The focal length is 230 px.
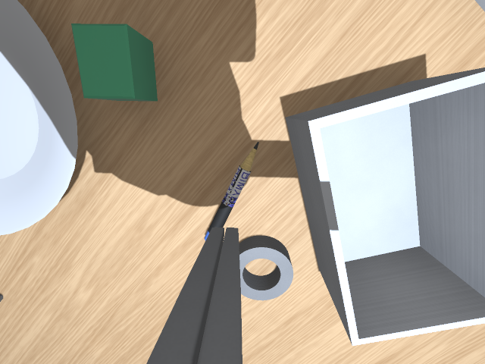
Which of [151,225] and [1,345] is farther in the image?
[1,345]

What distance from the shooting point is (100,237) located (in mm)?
212

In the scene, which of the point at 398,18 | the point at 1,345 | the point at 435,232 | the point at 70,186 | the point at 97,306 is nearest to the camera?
the point at 398,18

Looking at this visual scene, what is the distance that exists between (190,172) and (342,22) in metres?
0.153

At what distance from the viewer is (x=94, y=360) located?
25.8cm

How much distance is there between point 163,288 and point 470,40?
0.313 m

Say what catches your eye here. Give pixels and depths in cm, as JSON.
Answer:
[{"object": "bin", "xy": [398, 205], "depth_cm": 19.0}, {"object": "block", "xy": [114, 62], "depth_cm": 13.4}, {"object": "pen", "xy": [233, 191], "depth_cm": 18.3}]

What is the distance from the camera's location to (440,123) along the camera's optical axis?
0.144 m

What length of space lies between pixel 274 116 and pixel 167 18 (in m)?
0.100

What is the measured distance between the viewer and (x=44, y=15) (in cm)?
16.2

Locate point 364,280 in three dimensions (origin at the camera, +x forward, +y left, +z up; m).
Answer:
(0.182, -0.095, -0.078)

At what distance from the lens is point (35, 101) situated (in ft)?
0.572

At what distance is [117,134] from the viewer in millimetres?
184

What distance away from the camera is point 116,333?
245 mm

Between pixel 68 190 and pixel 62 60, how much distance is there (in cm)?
10.2

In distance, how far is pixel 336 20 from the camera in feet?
0.514

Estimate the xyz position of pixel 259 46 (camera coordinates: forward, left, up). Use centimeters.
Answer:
(16.3, -1.2, 9.5)
